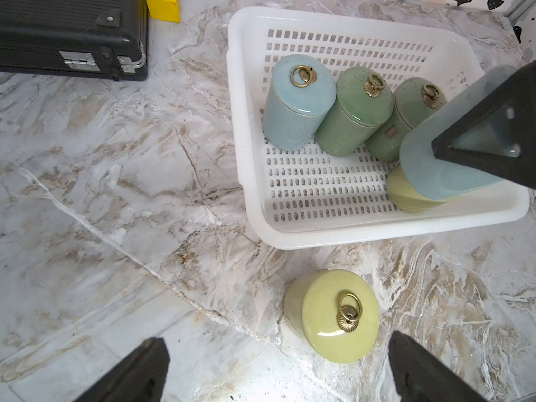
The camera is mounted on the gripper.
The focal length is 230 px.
Sideways bump of the green canister seen at column 361, row 110 with the gripper: trailing edge is right or left, camera view?
Answer:
Left
If the gripper must move toward the green canister seen at column 361, row 110, should it shift left or right in the camera image?
Answer:
Right
